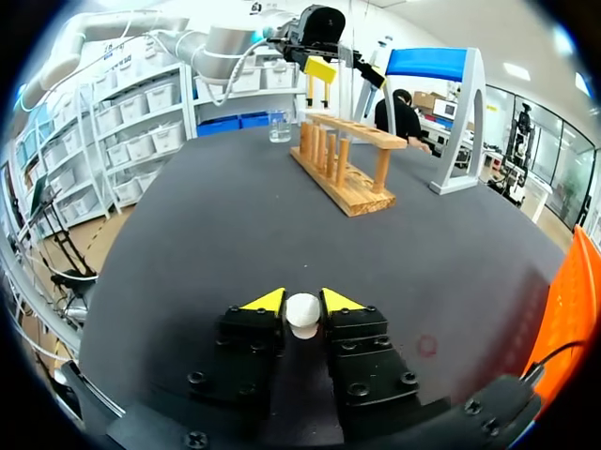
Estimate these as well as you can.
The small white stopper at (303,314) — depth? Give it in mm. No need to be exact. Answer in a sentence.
That's 90 mm.

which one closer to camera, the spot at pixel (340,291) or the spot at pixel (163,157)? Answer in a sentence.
The spot at pixel (340,291) is in front.

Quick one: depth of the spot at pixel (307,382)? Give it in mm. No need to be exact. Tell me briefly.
83 mm, roughly.

